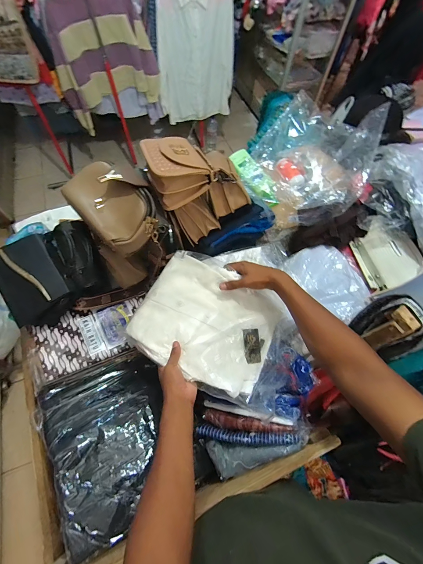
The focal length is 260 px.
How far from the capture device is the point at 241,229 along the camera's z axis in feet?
2.312

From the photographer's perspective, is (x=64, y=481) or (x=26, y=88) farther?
(x=26, y=88)

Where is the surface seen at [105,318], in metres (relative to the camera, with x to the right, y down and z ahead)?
(-0.286, 0.097, 0.699)

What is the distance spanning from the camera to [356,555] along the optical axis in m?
0.225

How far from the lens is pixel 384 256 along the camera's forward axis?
2.275ft

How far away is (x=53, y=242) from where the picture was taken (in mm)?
646

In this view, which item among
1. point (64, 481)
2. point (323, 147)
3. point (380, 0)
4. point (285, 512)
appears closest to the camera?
point (285, 512)

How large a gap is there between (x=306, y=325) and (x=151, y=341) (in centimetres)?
33.2

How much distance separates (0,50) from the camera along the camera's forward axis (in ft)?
4.288

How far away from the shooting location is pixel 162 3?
1.419 meters

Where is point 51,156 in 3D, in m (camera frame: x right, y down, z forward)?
(-1.411, -1.106, 2.285)

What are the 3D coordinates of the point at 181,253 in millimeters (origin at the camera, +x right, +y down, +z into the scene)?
(-78, -74, 676)

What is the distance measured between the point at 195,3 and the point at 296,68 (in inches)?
36.53

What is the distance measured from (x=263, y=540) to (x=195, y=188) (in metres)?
0.586

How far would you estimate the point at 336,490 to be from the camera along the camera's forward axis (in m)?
1.116

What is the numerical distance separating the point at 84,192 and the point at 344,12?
2264 mm

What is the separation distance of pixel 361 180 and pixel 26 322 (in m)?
0.871

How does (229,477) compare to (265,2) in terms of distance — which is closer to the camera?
(229,477)

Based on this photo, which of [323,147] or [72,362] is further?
[323,147]

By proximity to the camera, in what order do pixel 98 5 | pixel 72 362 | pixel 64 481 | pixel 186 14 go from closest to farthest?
1. pixel 64 481
2. pixel 72 362
3. pixel 98 5
4. pixel 186 14

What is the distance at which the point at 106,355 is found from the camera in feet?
2.148

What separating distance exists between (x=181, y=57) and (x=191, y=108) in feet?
0.954

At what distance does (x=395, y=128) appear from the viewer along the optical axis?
795 mm
